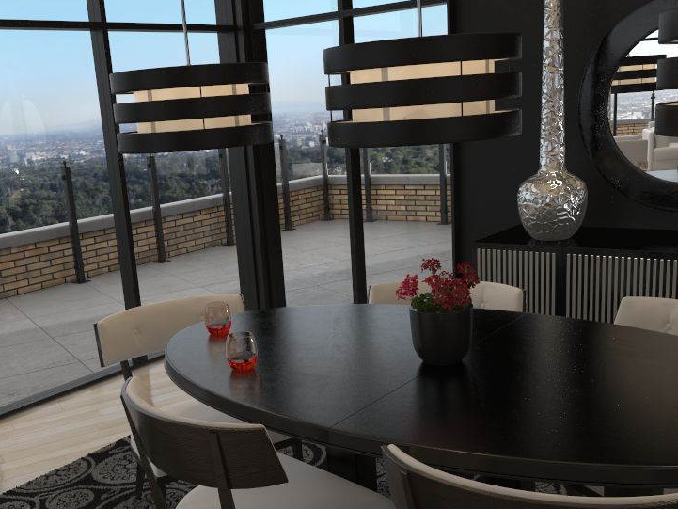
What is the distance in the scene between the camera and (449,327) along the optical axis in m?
2.37

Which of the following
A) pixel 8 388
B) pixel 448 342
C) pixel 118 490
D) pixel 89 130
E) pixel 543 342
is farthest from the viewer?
pixel 89 130

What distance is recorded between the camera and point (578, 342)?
2579 mm

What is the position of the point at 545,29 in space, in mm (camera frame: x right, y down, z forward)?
(995, -1080, 4179)

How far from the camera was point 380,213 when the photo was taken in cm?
539

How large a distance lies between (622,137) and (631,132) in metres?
0.05

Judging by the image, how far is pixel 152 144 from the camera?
2659mm

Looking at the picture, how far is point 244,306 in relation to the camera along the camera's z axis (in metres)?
3.37

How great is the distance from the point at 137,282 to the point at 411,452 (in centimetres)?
347

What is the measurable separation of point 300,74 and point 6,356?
102 inches

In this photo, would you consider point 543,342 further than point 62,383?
No

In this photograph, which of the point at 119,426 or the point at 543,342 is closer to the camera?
the point at 543,342

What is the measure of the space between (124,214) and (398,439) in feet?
11.2

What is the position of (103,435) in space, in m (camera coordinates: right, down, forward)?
(-1.17, 0.90, 4.03)

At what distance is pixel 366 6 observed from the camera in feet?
17.0

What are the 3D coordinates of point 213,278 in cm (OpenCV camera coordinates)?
(-86, 17, 567)

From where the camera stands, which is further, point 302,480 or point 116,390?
point 116,390

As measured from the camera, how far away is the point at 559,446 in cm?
184

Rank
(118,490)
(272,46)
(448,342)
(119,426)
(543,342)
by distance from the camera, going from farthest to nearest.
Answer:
(272,46), (119,426), (118,490), (543,342), (448,342)

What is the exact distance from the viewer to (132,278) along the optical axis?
502 centimetres

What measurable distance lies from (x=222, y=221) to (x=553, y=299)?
8.02ft

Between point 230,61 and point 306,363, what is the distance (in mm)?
3617

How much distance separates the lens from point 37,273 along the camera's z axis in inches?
178
